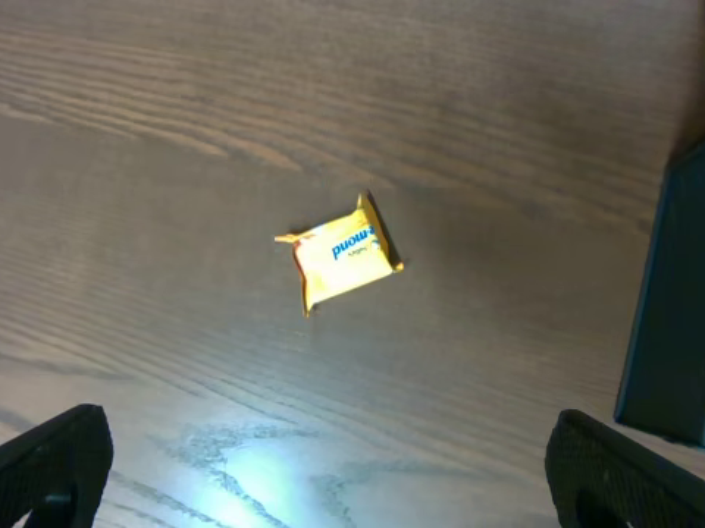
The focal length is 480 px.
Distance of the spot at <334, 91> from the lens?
0.373 m
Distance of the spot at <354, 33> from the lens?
0.381 m
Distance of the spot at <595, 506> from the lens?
0.083 m
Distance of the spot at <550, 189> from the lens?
0.348 m
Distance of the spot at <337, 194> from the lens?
0.357 m
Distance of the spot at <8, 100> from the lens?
0.391 m
